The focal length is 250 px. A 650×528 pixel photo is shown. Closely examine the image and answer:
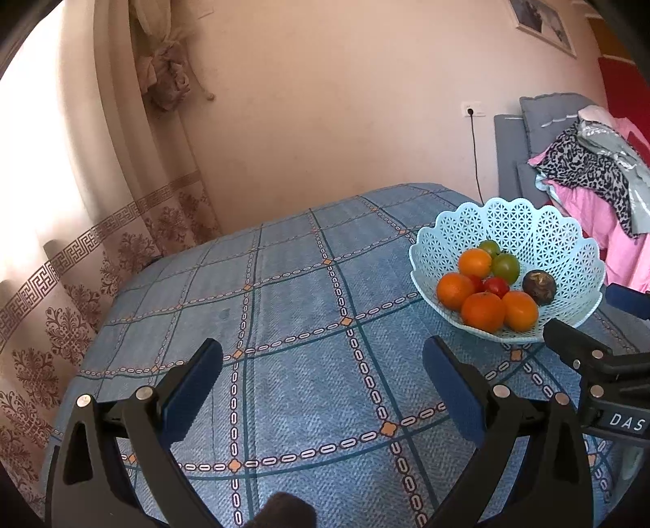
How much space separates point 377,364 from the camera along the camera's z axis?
0.688ft

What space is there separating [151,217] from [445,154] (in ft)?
4.687

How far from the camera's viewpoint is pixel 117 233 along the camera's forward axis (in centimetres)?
53.8

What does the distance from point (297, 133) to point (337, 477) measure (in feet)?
4.015

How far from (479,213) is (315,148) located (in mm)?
1001

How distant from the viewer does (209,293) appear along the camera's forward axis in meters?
0.377

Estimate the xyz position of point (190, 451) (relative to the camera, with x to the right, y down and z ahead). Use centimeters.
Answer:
(-12.0, 16.7, 15.9)

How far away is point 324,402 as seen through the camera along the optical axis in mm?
190

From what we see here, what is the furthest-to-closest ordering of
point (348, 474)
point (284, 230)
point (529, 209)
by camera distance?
point (284, 230), point (529, 209), point (348, 474)

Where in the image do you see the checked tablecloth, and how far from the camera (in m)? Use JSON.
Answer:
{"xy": [284, 309], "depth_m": 0.308}

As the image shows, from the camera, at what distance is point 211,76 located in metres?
0.847

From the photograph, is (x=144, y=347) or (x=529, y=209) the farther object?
(x=144, y=347)

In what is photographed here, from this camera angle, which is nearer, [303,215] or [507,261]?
[507,261]

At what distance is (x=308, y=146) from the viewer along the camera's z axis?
3.596 ft

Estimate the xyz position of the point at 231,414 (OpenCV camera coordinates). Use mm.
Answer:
(-84, 135, 193)

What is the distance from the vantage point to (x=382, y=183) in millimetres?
1226

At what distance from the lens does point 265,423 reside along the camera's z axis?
7.17 inches

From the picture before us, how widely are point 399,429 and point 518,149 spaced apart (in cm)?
166.3
